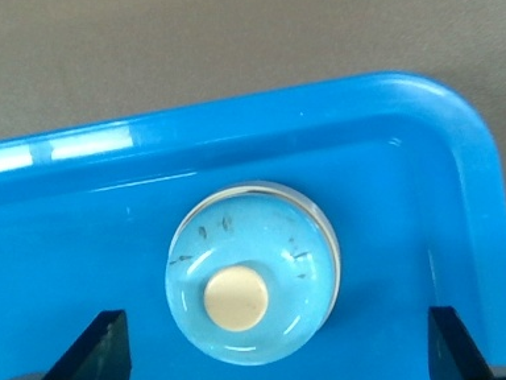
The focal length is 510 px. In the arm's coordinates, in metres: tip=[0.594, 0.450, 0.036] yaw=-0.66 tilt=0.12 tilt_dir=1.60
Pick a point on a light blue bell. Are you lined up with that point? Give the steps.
Light blue bell: pixel (253, 269)
Spot straight below the gripper: (278, 317)
Offset right in the image ≈ -0.006 m
Offset up in the image ≈ 0.018 m
Image right, in the arm's axes = (cos(yaw), sin(yaw)) = (cos(-0.66), sin(-0.66)) = (0.790, -0.613)
Image up, in the arm's axes = (-sin(yaw), cos(yaw)) = (0.613, 0.790)
Move = offset right × image right + offset up × image up = -0.006 × (0.790, -0.613) + 0.018 × (0.613, 0.790) = (0.006, 0.018) m
Target = tip + move = (0.594, 0.450) + (0.006, 0.018) = (0.600, 0.468) m
Length of the move = √(0.006² + 0.018²) = 0.019 m
Lined up (within 0.02 m)? 0.019 < 0.02, so yes
